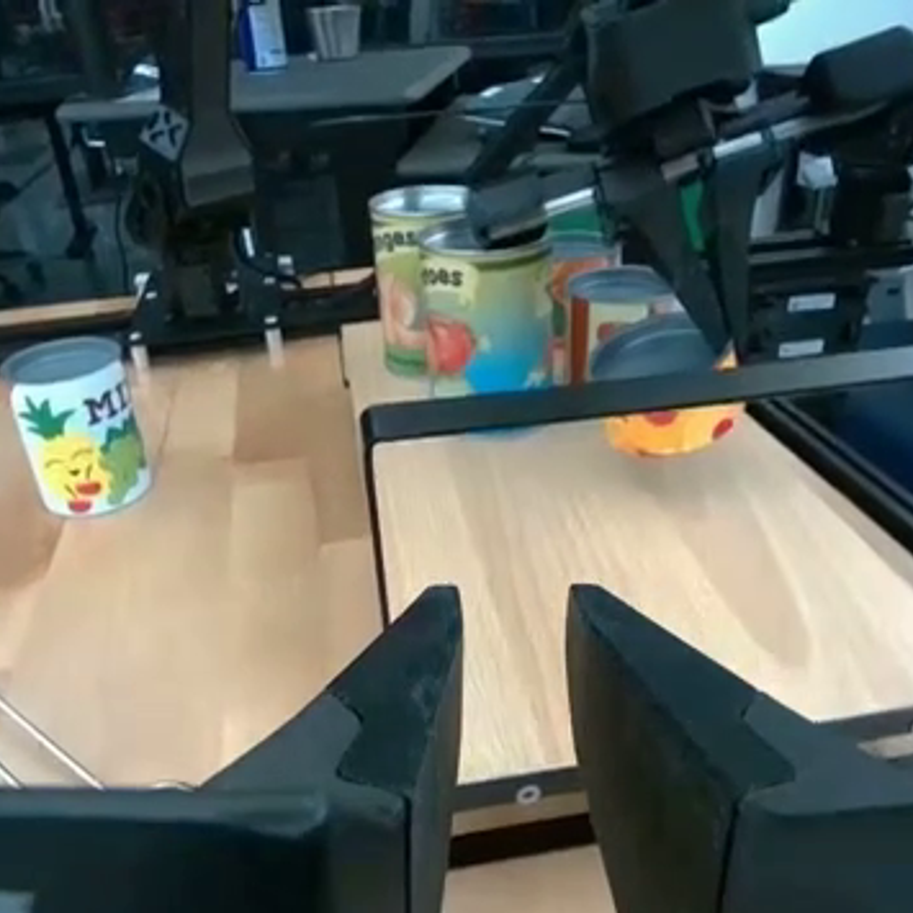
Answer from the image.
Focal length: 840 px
If a tag for the gripper must sit beside it facing away from the pineapple can at (68, 374), should it go on the gripper's right or left side?
Answer: right
Which direction, right or left, in the image should the yellow-green labelled can at (484, 286) be carried to place it onto the pineapple can at (68, 374)?
Answer: left
